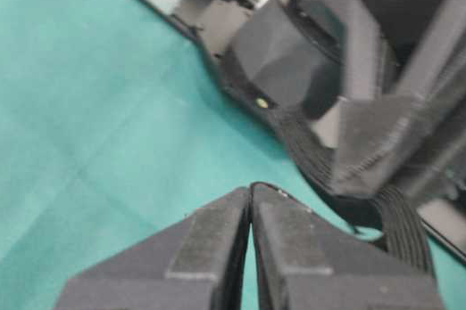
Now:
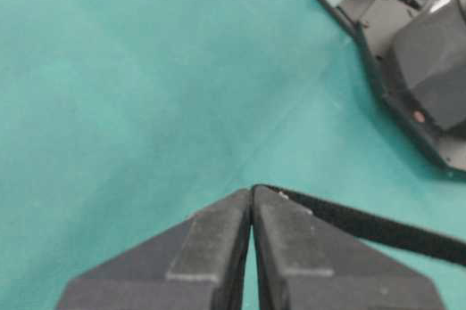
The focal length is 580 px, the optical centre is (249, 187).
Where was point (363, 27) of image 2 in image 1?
[199, 30]
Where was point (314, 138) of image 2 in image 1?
[159, 133]
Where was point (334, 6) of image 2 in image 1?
[169, 15]
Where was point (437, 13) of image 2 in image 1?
[262, 9]
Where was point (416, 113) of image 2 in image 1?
[258, 100]
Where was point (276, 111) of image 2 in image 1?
[117, 113]
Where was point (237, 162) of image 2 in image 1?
[79, 162]
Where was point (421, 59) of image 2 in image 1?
[256, 51]
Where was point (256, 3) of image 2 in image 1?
[88, 18]
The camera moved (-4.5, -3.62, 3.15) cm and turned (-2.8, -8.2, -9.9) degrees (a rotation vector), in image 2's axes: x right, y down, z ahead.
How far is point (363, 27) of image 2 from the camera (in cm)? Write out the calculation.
Match in image 1: (199, 30)
Lens distortion: small
Without the rotation = (199, 30) rotated by (2.8, 8.2, 9.9) degrees = (312, 0)
Disparity in x = 312 - 363 = -51 px
Pixels from centre = 312 - 249 = 63 px
Depth = (focal length · move right - pixels from centre · move ahead) / disparity = (580 · (-4.5) - 63 · 3.15) / (-51) = (-2610 - 198.45) / (-51) = -2808.45 / (-51) = 55.1 cm
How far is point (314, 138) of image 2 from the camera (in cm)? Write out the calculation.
Match in image 1: (159, 133)
Lens distortion: small
Without the rotation = (159, 133) rotated by (2.8, 8.2, 9.9) degrees = (255, 98)
Disparity in x = 255 - 314 = -59 px
Pixels from centre = 255 - 249 = 6 px
Depth = (focal length · move right - pixels from centre · move ahead) / disparity = (580 · (-4.5) - 6 · 3.15) / (-59) = (-2610 - 18.9) / (-59) = -2628.9 / (-59) = 44.6 cm
